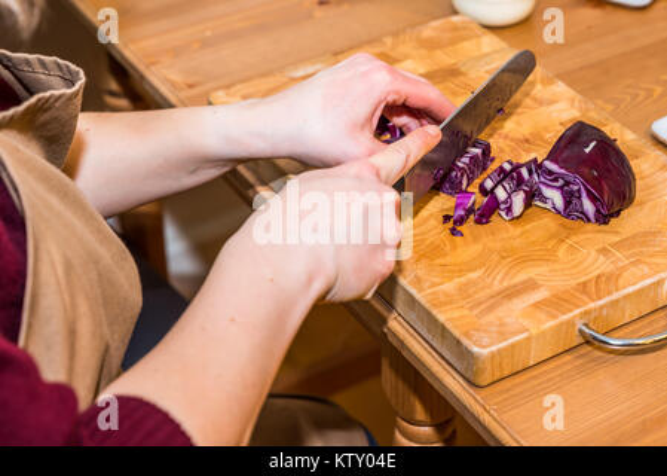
(1) The sliced red cabbage at (586, 176) width?
a) 0.06 m
b) 0.13 m
c) 0.09 m
d) 0.18 m
Solution: c)
(2) Estimate the camera's range to the sliced red cabbage at (586, 176).
a) 1.17 m
b) 0.54 m
c) 2.54 m
Solution: a)
(3) What's the range from the camera to the knife?
a) 1.23 m
b) 2.60 m
c) 11.63 m
d) 5.50 m
Solution: a)
